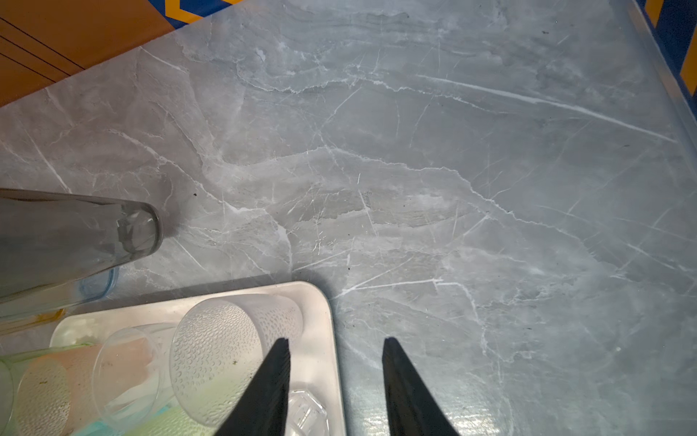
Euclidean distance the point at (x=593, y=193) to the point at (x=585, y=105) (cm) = 8.1
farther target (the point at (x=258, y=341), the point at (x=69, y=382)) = point at (x=69, y=382)
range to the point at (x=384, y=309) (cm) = 24.4
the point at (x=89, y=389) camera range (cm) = 22.6
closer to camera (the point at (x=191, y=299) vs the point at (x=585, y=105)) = point at (x=585, y=105)
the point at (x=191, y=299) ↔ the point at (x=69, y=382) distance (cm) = 10.7
